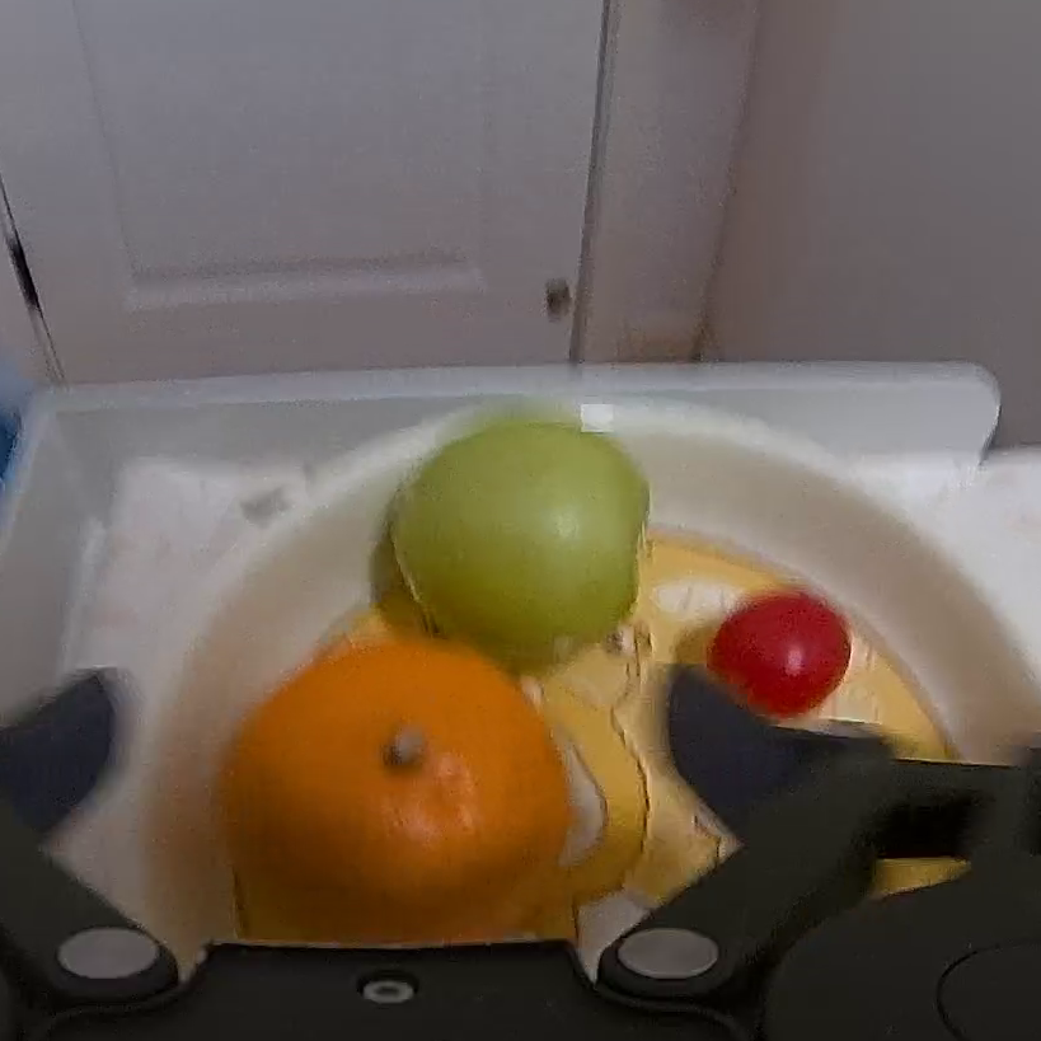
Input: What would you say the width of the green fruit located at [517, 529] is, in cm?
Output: 5.5 centimeters
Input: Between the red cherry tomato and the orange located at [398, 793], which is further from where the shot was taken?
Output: the red cherry tomato
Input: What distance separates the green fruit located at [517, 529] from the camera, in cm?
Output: 18.8 centimeters
